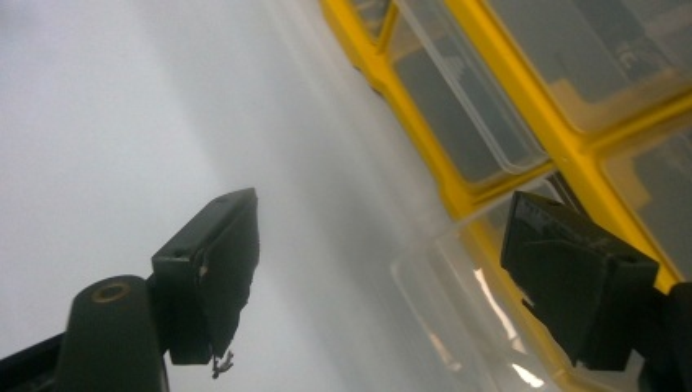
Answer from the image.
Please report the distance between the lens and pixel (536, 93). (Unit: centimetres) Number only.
14.4
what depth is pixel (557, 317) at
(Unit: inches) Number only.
3.1
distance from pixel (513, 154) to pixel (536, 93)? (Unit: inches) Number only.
1.1
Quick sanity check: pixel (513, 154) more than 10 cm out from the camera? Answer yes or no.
yes
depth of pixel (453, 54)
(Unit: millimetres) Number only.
165
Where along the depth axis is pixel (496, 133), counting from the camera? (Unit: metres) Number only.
0.161
